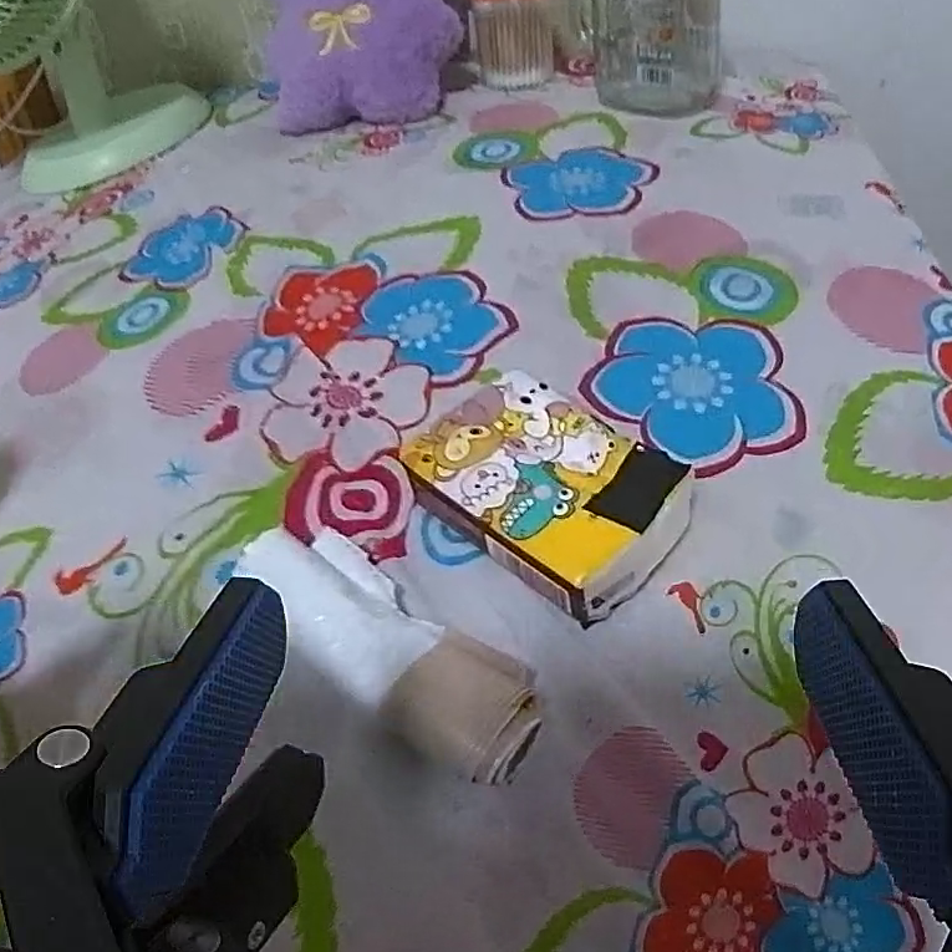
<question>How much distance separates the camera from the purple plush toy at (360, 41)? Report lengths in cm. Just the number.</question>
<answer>46.4</answer>
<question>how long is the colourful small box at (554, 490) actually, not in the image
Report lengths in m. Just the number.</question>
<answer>0.077</answer>
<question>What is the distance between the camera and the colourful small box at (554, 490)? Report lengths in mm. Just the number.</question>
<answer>209</answer>
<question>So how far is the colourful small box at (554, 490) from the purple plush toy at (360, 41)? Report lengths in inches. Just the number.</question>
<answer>15.1</answer>
